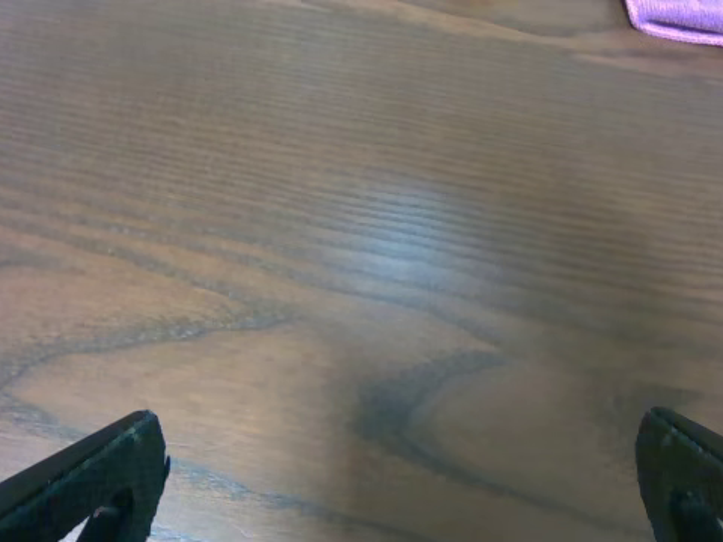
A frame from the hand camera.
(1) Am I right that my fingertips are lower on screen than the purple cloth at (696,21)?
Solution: Yes.
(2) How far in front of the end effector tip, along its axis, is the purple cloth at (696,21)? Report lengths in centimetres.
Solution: Around 23.9 centimetres forward.
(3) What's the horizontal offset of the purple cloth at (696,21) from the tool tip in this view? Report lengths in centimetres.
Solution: Should be 17.1 centimetres right.
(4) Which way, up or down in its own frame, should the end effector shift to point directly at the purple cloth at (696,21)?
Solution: You'd move up.
